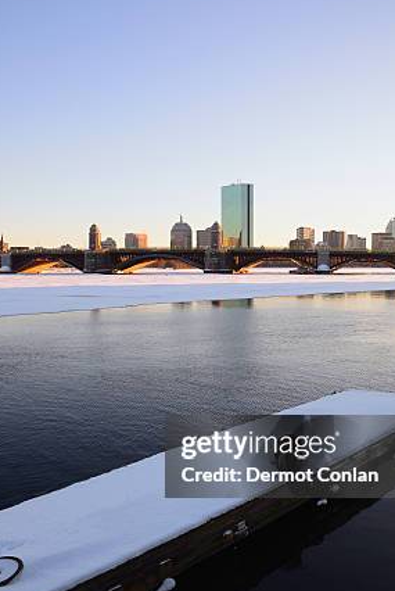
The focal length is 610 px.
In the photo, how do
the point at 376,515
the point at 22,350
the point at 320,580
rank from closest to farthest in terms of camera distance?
the point at 320,580 < the point at 376,515 < the point at 22,350

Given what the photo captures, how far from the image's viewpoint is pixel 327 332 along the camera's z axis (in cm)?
6077

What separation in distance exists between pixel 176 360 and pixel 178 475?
1008 inches

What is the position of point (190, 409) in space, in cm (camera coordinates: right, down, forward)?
(-32, 552, 2903)

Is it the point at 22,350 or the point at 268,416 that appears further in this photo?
the point at 22,350

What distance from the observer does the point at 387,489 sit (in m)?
20.2

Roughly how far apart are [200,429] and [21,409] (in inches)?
371

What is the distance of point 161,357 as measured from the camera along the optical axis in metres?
45.1

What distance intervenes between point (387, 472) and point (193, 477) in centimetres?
778

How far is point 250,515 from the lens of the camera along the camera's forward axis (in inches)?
637

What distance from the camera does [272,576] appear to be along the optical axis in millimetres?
14732

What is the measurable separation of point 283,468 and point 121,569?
24.2 ft

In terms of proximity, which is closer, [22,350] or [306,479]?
[306,479]

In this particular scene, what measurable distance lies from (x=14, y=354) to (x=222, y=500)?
112 feet

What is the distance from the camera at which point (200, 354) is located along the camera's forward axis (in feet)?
153

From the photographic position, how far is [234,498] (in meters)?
16.2

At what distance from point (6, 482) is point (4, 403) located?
1141 cm

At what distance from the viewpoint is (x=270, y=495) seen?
1701cm

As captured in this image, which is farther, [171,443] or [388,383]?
[388,383]

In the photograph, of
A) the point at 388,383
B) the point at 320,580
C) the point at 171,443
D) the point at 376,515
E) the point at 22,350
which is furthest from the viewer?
the point at 22,350

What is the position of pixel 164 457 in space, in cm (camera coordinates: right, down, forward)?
(-108, 531, 1983)

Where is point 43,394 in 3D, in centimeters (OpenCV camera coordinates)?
(-815, 531, 3260)

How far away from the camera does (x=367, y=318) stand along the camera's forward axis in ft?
246
